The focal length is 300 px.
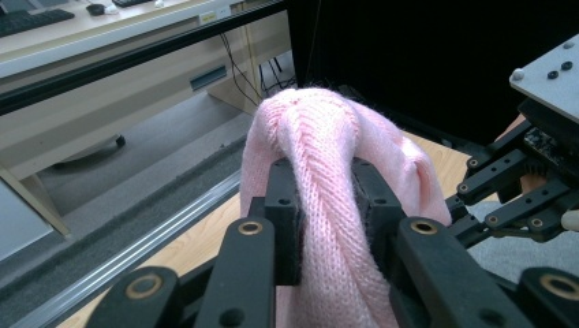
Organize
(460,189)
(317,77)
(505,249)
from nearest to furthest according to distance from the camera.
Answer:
1. (460,189)
2. (505,249)
3. (317,77)

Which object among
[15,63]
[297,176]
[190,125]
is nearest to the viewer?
[297,176]

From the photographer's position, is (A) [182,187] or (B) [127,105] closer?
(B) [127,105]

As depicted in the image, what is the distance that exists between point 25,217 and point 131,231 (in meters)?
0.374

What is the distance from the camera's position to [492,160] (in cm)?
21.4

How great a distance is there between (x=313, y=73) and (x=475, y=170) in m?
1.420

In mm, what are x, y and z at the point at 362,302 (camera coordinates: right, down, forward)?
(18, 35, 75)

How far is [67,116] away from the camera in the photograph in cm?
111.7

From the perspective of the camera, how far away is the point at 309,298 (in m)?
0.078

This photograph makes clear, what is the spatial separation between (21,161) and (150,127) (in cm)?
82.4

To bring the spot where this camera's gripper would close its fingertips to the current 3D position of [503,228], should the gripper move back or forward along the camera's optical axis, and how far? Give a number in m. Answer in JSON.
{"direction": "forward", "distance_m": 0.082}

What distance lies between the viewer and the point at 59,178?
1568mm

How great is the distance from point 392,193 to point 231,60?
5.215 feet

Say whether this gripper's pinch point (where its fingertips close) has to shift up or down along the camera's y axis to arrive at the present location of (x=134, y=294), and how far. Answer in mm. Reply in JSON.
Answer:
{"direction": "down", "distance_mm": 17}

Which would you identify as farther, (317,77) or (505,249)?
(317,77)

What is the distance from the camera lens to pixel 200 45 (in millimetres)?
1387

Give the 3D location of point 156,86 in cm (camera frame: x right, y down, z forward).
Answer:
(-59.7, -34.5, 131.8)

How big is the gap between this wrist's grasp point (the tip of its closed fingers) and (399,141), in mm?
60

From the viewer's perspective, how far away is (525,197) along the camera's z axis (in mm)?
190

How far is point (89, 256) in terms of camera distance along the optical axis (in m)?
1.195

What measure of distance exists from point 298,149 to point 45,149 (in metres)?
1.376

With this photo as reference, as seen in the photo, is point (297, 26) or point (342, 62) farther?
point (342, 62)

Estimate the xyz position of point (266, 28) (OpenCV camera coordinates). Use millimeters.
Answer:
(-126, -744, 1617)

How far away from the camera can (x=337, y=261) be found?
77mm

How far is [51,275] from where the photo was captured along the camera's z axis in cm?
114.4

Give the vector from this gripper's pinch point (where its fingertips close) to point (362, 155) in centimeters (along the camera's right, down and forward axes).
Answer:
(2.1, -1.1, 1.1)

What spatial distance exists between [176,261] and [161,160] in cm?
126.1
